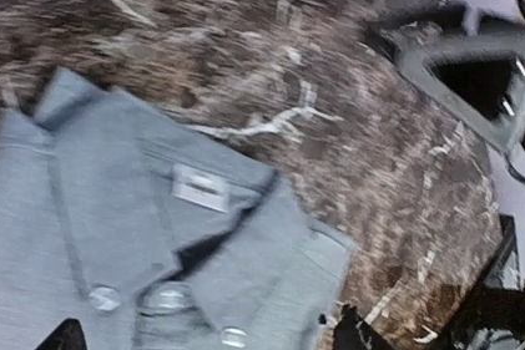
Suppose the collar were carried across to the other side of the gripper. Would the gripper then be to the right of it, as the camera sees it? no
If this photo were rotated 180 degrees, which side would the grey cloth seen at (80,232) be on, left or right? right
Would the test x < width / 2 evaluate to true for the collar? yes
